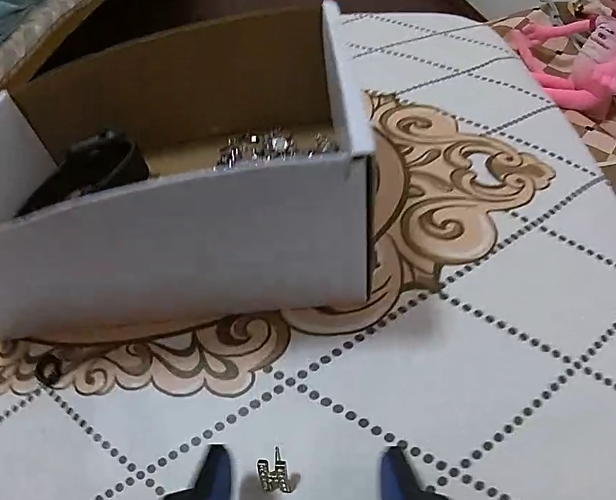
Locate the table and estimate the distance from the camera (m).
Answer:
[520, 361], 0.138 m

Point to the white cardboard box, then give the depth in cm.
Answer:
(168, 234), 12.3 cm

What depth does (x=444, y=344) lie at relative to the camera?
14.6 cm

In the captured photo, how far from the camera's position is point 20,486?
126mm

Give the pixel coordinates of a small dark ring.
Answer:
[49, 370]

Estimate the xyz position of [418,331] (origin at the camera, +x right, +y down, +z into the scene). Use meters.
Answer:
(0.040, 0.028, 0.150)

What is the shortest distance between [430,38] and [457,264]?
0.217 m

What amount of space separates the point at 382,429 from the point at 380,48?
25.9 cm

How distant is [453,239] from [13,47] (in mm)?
847

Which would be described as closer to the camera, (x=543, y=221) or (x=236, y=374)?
(x=236, y=374)

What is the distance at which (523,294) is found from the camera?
0.155 meters

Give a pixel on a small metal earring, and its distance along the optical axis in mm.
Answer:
(277, 475), 121 mm

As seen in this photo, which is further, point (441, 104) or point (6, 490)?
point (441, 104)

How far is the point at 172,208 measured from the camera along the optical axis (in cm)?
11.4

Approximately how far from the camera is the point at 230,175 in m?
0.108

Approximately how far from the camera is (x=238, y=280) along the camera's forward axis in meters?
0.143

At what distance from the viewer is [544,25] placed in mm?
695

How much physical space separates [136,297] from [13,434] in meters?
0.086

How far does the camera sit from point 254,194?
0.113 m

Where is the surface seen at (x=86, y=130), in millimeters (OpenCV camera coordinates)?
(-123, -74, 218)

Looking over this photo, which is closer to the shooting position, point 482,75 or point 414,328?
point 414,328
